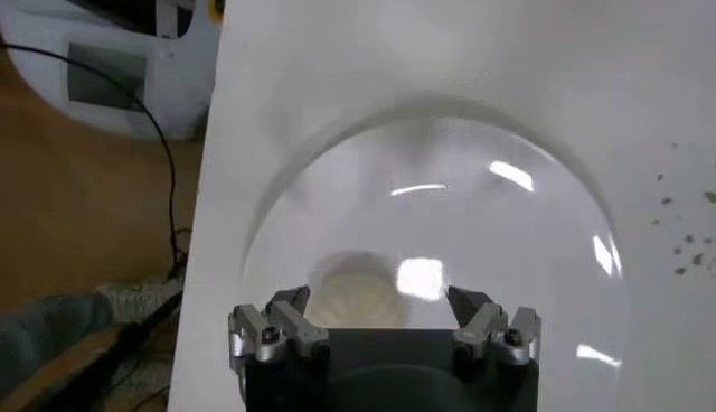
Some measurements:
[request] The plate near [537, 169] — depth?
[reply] 29.6 cm
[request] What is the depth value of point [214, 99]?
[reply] 30.7 cm
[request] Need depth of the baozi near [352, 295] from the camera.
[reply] 28.1 cm
